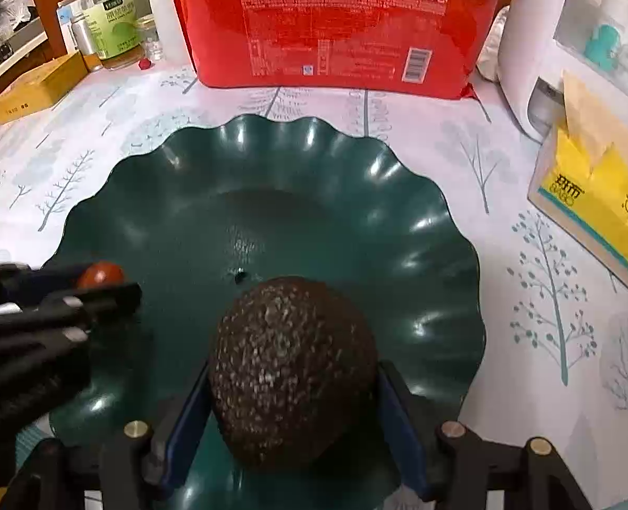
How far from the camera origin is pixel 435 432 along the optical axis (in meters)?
0.069

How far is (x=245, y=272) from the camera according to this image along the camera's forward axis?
0.543 feet

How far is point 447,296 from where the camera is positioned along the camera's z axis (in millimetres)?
148

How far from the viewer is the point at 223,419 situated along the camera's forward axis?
0.088 meters

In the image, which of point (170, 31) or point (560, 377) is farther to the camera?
point (170, 31)

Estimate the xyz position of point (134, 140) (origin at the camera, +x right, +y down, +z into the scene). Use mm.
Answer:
(-157, -106, 242)

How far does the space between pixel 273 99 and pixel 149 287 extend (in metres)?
0.204

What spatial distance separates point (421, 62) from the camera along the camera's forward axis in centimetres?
24.8

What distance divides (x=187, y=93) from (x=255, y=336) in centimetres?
29.6

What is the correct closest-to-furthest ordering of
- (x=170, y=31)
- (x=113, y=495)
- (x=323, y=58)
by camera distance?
(x=113, y=495), (x=323, y=58), (x=170, y=31)

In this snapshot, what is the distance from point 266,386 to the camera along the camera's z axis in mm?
83

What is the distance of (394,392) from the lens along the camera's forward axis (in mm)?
87

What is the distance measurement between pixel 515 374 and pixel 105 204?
0.268m

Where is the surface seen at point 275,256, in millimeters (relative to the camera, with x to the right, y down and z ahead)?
(-20, 1, 171)

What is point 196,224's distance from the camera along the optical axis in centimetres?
18.3

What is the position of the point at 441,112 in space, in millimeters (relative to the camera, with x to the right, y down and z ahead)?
(125, -140, 273)

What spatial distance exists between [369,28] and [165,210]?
0.219m

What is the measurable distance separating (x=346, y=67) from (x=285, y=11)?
79 mm

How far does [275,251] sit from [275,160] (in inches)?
2.74

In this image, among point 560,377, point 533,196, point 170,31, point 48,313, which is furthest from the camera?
point 170,31

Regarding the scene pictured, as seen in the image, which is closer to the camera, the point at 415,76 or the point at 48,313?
the point at 48,313

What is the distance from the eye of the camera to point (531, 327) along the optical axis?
160 mm

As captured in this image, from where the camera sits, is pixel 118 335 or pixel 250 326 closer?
pixel 250 326
